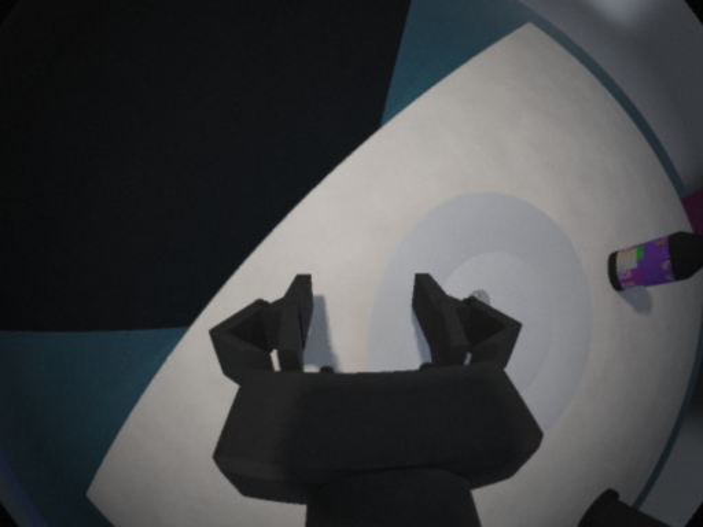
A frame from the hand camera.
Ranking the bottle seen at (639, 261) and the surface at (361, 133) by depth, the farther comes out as the surface at (361, 133).
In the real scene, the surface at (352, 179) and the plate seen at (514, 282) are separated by 16.3 cm, point to point.
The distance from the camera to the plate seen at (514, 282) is 19.6 cm.
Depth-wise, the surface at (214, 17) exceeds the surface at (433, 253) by 3.5 cm.
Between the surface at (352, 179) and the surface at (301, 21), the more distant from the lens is the surface at (301, 21).
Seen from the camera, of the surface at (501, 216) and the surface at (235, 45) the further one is the surface at (235, 45).
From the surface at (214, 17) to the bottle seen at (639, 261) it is 62.1 cm.
